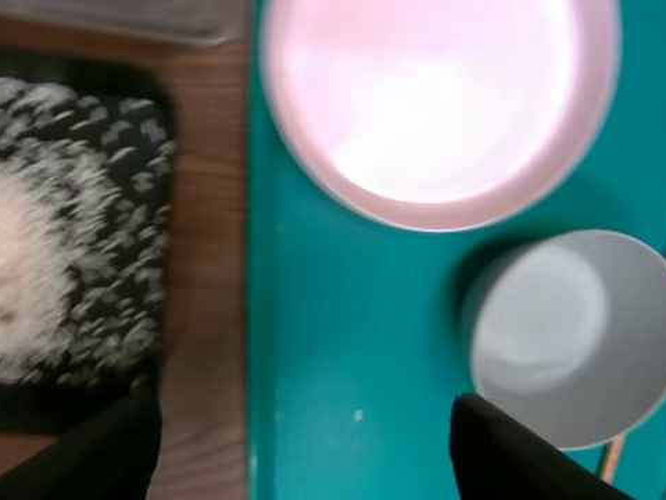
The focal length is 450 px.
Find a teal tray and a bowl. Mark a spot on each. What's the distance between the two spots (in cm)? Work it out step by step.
Teal tray: at (357, 356), depth ≈ 27.5 cm
Bowl: at (576, 331), depth ≈ 28.3 cm
Gap in the image plane ≈ 14.0 cm
Depth gap = 28.3 − 27.5 = 0.8 cm
Distance = √(gap in the image plane² + depth gap²) = √(14.0² + 0.8²) = 14.0 cm
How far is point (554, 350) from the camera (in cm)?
28.4
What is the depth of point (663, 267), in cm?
23.5
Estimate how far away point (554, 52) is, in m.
0.251
